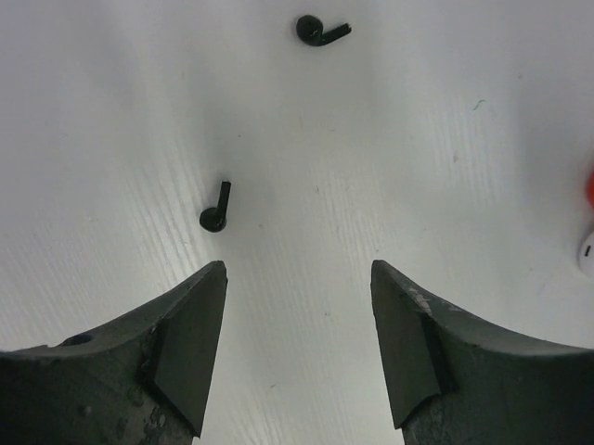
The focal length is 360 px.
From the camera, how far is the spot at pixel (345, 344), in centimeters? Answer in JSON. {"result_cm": 26.7}
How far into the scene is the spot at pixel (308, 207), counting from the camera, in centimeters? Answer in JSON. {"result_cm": 23.7}
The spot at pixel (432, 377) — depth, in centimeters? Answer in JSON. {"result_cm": 8.0}
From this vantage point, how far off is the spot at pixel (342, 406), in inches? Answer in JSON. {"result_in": 11.0}
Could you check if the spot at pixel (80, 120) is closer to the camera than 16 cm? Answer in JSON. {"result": false}
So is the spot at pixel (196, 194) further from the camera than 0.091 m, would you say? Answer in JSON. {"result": true}
